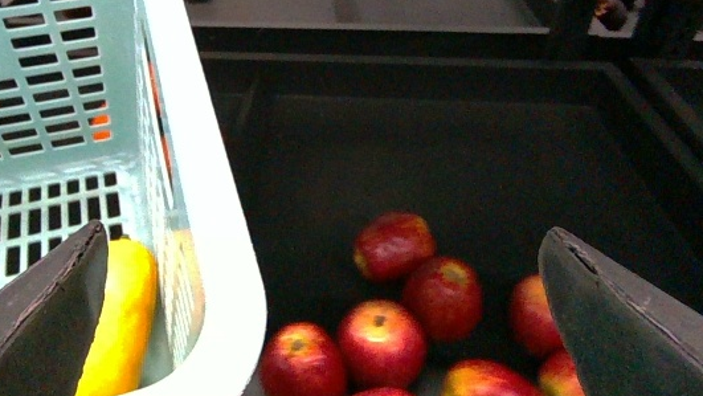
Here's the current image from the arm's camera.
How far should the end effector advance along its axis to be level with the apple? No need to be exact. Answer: 235 mm.
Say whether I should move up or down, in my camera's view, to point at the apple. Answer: Down.
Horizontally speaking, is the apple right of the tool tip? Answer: Yep.
